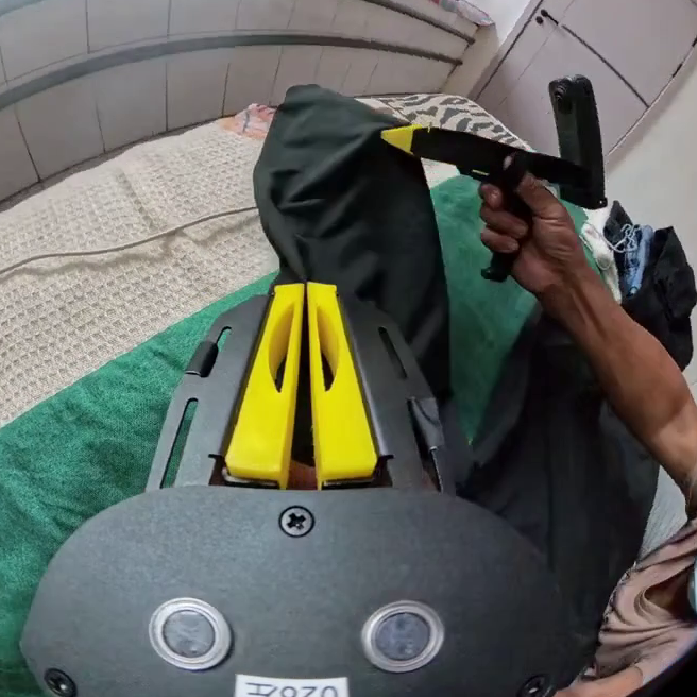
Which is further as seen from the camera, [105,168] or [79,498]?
[105,168]

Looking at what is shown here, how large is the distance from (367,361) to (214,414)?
4.6 cm

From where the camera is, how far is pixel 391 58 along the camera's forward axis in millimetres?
1115

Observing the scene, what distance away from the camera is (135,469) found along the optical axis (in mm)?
183

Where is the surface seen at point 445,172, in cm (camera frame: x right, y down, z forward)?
(19.0, -31.3, 47.4)

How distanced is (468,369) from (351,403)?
0.289 metres

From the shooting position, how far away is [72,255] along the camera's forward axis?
0.208 m

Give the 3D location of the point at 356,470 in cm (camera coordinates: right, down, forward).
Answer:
(0.2, 2.9, 6.9)

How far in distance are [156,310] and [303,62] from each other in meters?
1.283

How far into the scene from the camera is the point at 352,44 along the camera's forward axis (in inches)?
34.68

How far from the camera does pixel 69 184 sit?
0.222m

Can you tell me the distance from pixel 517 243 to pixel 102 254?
0.394m

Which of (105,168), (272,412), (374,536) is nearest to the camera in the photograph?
(374,536)

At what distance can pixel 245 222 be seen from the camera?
297mm

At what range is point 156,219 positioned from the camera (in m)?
0.254

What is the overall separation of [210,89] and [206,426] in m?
1.201

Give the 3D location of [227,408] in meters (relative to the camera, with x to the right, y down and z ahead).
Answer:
(-0.031, 0.016, 0.074)

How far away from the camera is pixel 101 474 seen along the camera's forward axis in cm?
16.8

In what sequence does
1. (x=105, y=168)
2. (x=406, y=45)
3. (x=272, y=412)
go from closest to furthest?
(x=272, y=412) < (x=105, y=168) < (x=406, y=45)

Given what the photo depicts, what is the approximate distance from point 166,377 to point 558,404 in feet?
1.527

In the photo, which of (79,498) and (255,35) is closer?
(79,498)

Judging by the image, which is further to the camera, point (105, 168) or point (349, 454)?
point (105, 168)

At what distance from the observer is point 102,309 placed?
0.210m
